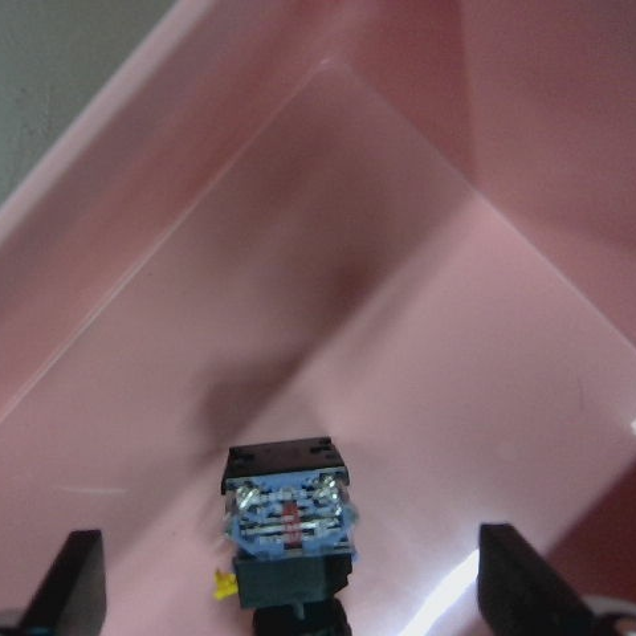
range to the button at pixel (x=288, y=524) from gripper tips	0.6 cm
